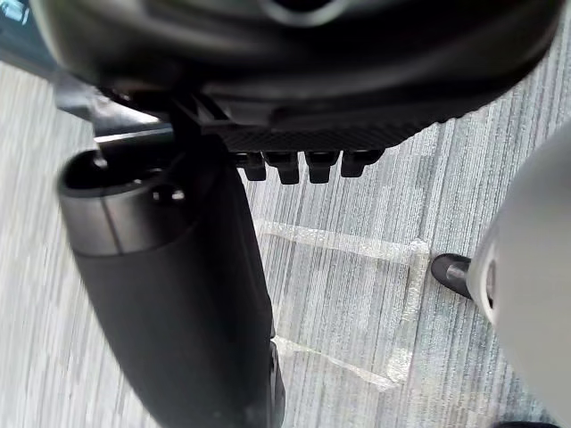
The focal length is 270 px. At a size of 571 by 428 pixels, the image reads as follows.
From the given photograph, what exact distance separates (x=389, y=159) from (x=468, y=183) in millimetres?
156

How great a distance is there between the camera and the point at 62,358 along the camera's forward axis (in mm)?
1027

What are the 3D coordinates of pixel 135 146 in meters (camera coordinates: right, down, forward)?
(-0.029, -0.013, 0.050)

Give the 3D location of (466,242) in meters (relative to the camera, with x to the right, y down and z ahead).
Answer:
(0.329, 0.046, 0.502)

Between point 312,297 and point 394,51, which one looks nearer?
point 394,51

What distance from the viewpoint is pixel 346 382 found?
56.9 centimetres

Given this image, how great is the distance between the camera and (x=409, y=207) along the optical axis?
0.55m

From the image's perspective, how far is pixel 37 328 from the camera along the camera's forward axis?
1.15 meters

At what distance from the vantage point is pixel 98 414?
0.88 meters

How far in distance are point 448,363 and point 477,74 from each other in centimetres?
60.0

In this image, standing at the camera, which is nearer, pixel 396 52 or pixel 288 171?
pixel 396 52

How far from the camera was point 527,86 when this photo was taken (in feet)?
1.60

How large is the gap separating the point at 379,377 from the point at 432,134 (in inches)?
20.01

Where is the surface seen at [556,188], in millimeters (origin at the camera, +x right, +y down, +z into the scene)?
(145, -16, 145)

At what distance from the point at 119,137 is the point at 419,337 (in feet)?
1.98

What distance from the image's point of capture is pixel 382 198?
0.58 meters

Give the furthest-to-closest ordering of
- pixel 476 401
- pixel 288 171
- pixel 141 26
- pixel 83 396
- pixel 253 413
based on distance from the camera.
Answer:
pixel 83 396
pixel 476 401
pixel 288 171
pixel 253 413
pixel 141 26

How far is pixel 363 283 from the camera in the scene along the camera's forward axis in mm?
574

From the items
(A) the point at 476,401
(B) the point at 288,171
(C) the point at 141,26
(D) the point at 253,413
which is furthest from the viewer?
(A) the point at 476,401

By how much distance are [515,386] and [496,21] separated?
63.3 cm

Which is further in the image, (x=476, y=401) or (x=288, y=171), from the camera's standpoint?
(x=476, y=401)

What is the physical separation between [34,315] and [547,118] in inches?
73.16

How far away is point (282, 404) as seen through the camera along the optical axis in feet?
0.32
